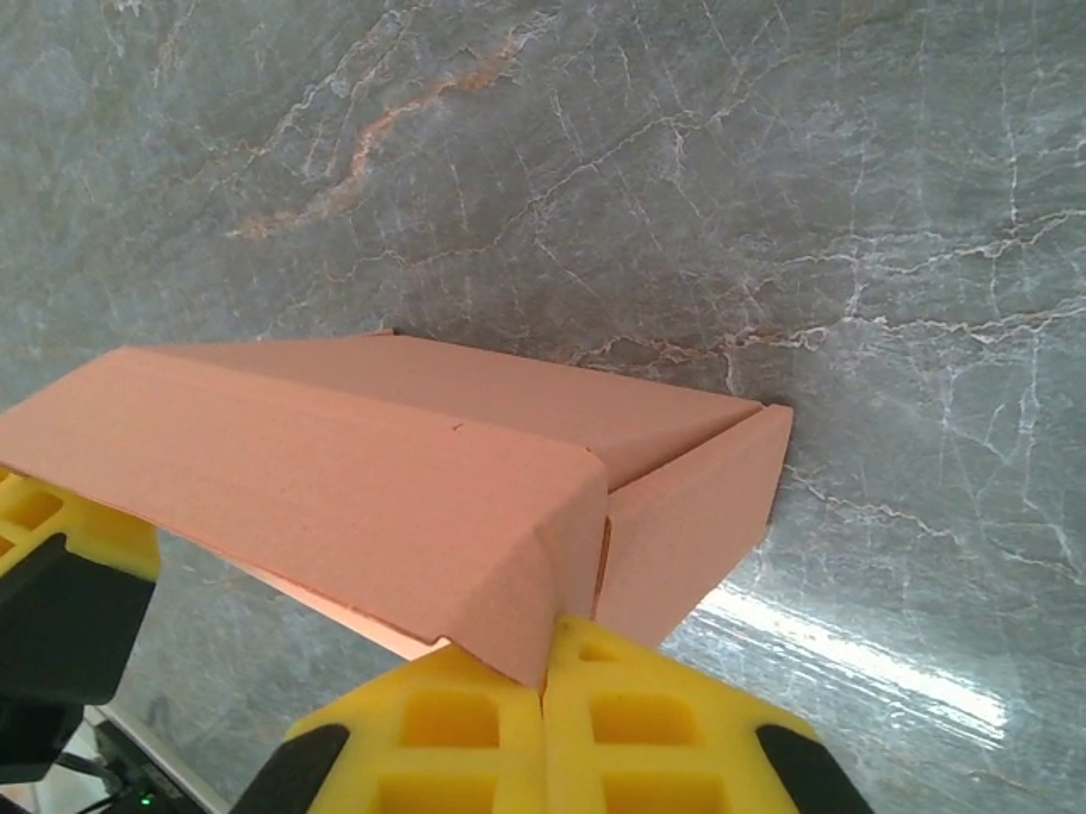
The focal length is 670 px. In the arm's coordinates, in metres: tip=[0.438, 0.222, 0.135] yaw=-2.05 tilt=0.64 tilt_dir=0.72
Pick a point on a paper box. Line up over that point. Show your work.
Paper box: pixel (431, 492)
Where the gripper would land: (658, 558)
Offset right in the image ≈ -0.009 m
Offset up in the image ≈ 0.027 m
Image right, in the arm's axes = (cos(yaw), sin(yaw)) = (cos(-2.05), sin(-2.05)) = (-0.461, -0.887)
Image up, in the arm's axes = (-sin(yaw), cos(yaw)) = (0.887, -0.461)
Move = offset right × image right + offset up × image up = -0.009 × (-0.461, -0.887) + 0.027 × (0.887, -0.461) = (0.028, -0.004) m
Goal = tip + move = (0.438, 0.222) + (0.028, -0.004) = (0.466, 0.218) m
Length of the move = √(0.028² + (-0.004)²) = 0.028 m
Lined up before moving (within 0.02 m)? 0.028 ≥ 0.02, so no
